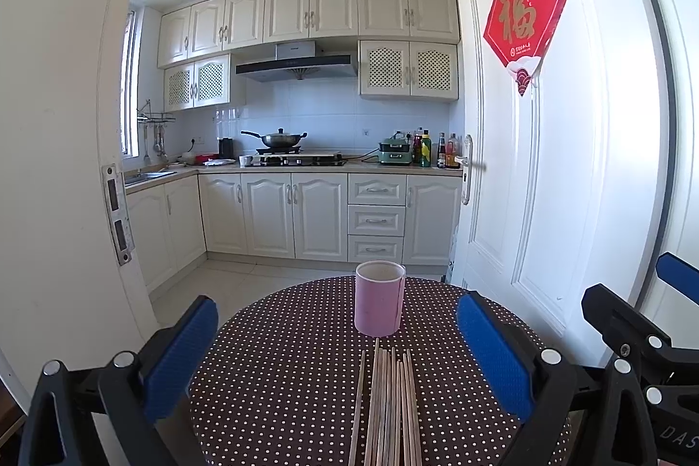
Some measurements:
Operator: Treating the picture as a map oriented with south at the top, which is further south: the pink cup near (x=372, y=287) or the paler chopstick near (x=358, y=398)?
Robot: the pink cup
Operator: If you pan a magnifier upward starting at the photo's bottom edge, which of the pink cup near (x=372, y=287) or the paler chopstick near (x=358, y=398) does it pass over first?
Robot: the paler chopstick
